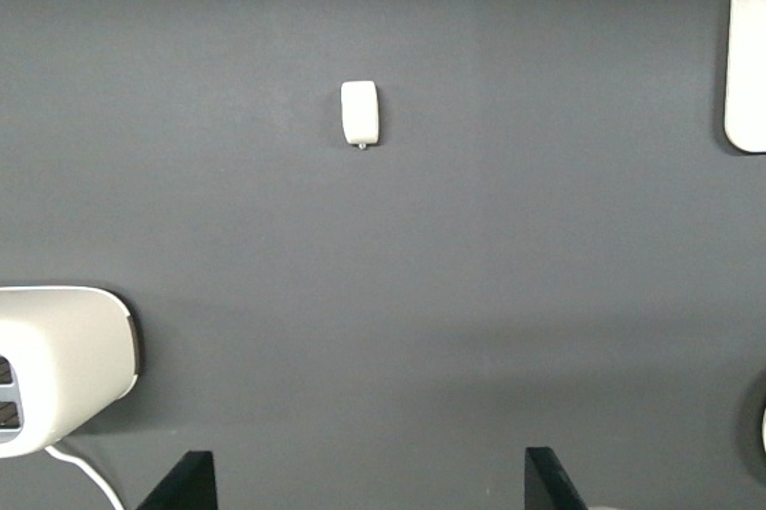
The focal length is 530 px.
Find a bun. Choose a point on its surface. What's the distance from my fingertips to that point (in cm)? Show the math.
Where the fingertips would meet: pixel (372, 483), depth ≈ 16.4 cm
Bun: pixel (362, 113), depth ≈ 54.1 cm
Ahead = object depth − fingertip depth = 54.1 − 16.4 = 37.7 cm
Right of the fingertips ≈ -3.4 cm
Down from the fingertips ≈ -23.5 cm
Distance = √(ahead² + right² + down²) = √(37.7² + (-3.4)² + (-23.5)²) = 44.6 cm
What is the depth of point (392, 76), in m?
0.563
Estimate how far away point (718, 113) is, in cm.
57.1
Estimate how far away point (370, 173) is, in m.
0.581
